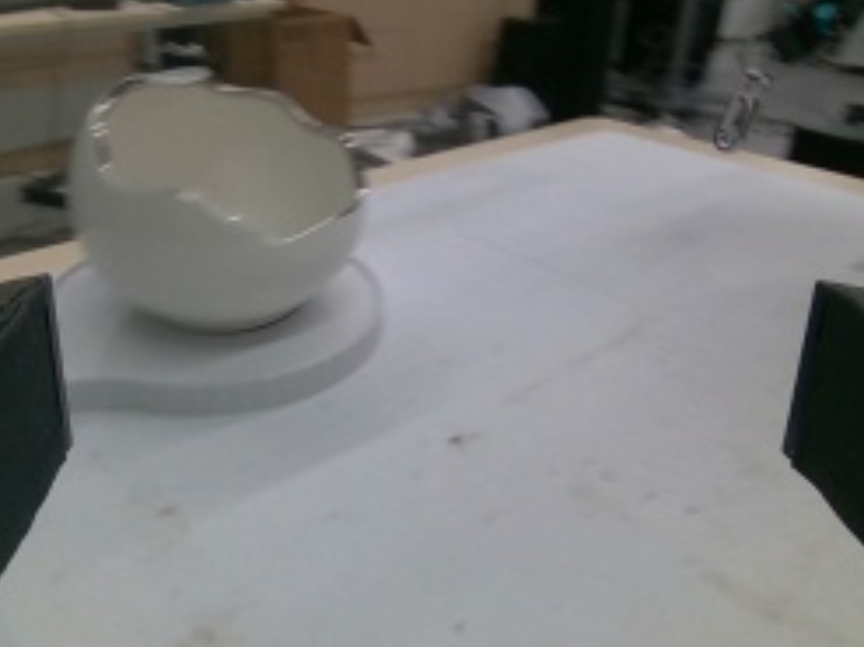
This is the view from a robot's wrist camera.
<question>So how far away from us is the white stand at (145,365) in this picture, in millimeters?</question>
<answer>323 millimeters</answer>
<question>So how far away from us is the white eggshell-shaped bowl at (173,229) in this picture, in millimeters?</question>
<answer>298 millimeters</answer>
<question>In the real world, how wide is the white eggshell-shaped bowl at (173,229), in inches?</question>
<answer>4.9 inches</answer>
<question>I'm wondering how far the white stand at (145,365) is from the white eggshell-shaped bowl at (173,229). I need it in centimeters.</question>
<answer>6.4 centimeters</answer>
